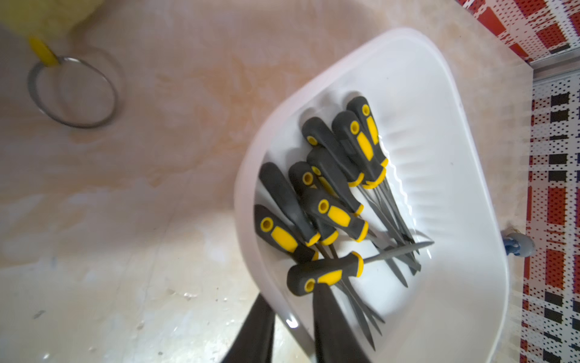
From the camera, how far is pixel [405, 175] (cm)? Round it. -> 19
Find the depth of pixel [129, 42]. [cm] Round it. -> 11
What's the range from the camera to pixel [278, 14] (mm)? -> 146
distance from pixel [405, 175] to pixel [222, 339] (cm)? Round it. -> 19
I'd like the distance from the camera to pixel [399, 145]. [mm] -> 177
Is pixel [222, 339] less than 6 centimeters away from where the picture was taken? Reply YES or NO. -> NO
